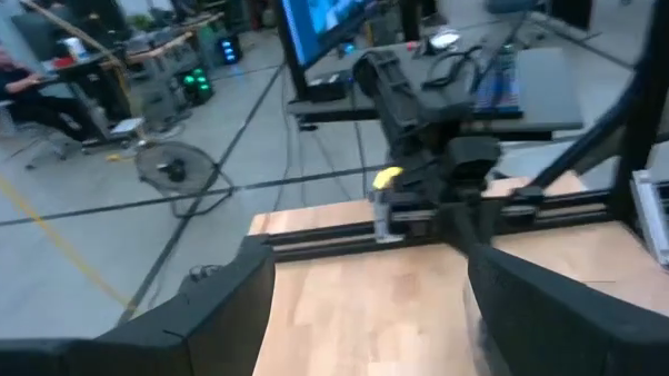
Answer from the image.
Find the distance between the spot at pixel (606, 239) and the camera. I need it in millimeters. About 625 mm
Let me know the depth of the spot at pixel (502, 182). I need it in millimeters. About 804 mm
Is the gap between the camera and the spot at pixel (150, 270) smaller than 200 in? Yes
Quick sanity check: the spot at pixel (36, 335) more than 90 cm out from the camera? Yes
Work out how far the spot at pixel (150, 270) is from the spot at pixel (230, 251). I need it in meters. About 0.527 m
